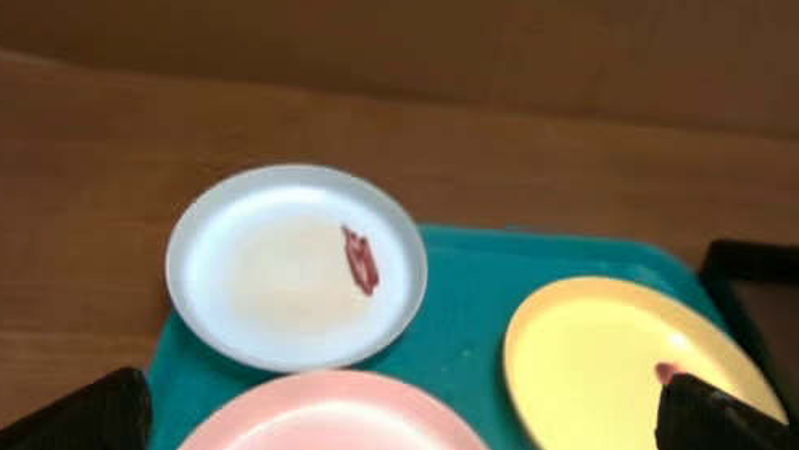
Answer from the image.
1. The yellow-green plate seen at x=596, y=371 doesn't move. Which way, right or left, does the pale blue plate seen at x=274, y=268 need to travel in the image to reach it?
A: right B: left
A
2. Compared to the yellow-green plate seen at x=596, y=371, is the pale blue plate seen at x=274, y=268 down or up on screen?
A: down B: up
B
